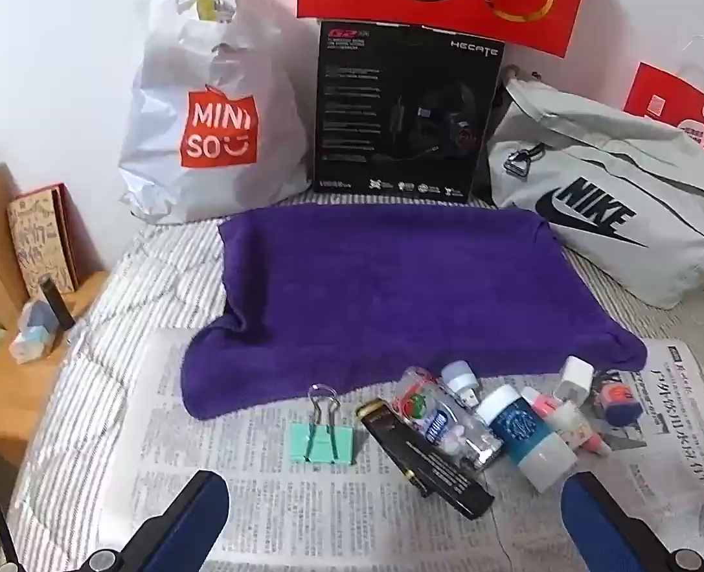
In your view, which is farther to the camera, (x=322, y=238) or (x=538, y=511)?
(x=322, y=238)

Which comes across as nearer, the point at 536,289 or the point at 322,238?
the point at 536,289

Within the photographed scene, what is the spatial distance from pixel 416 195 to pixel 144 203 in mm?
356

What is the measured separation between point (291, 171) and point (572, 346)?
380mm

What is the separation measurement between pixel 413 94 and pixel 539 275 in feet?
0.85

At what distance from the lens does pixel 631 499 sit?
0.677ft

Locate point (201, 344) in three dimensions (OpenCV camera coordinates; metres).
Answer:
(-0.111, 0.039, 0.275)

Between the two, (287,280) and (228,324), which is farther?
(287,280)

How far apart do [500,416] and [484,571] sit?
0.10m

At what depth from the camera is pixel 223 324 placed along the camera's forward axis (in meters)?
0.29

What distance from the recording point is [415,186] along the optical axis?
0.52m

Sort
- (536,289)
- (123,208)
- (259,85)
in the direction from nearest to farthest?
(259,85), (536,289), (123,208)

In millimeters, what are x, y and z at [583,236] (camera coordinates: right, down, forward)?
(276, -72, 423)

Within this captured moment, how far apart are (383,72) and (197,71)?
20.6cm

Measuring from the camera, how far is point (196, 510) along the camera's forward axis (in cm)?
8.2

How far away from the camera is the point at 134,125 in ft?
1.28

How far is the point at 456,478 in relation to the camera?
0.21 metres

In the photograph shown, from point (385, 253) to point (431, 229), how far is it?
64mm

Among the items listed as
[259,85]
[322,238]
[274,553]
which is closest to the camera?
[274,553]

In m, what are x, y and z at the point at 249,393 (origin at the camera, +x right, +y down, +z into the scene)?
(-0.076, 0.076, 0.275)

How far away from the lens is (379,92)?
436mm

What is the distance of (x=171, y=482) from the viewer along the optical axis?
0.23m

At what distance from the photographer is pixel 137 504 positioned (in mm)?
209
